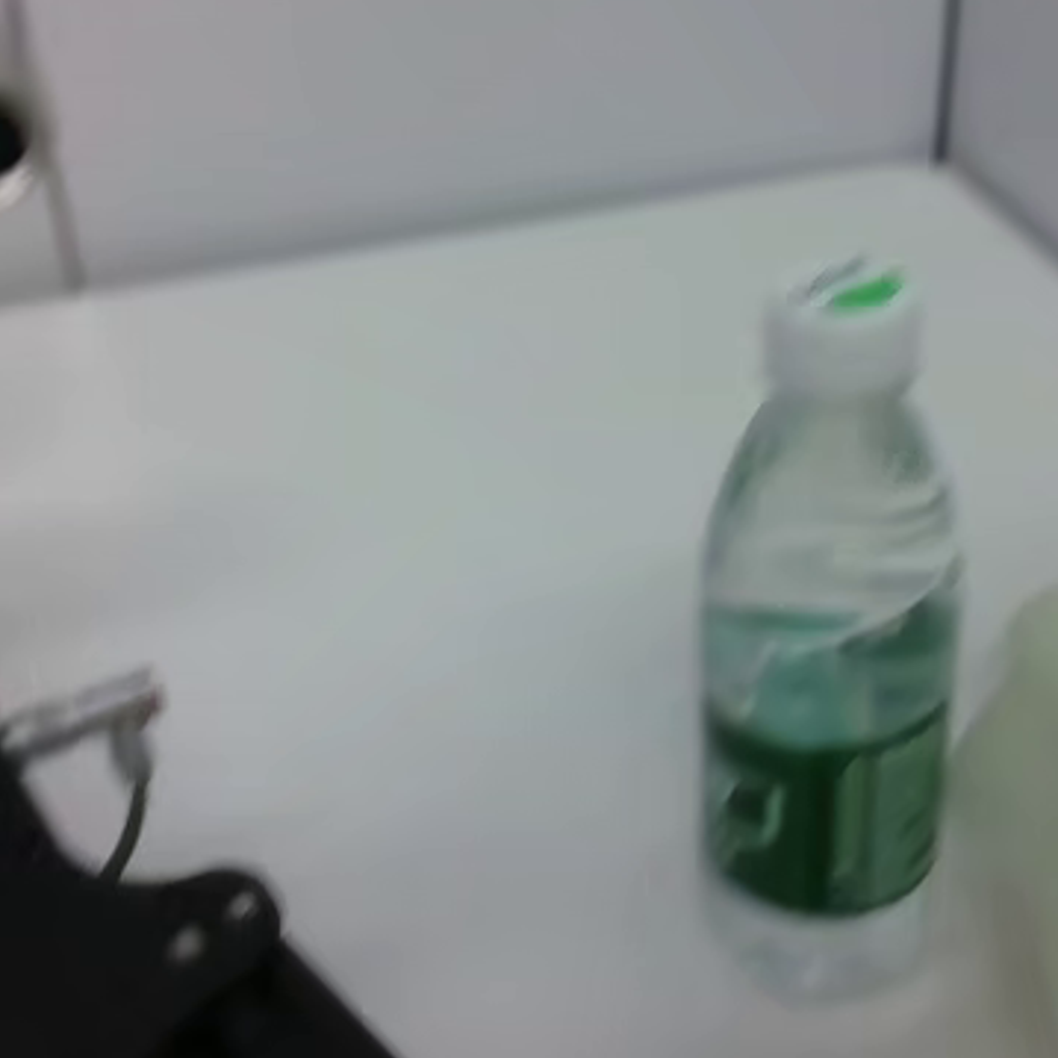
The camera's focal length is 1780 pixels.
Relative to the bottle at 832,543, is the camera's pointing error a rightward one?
no
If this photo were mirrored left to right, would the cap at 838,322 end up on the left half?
yes
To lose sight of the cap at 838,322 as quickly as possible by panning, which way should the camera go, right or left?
left
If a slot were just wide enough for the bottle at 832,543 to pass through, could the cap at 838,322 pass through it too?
yes
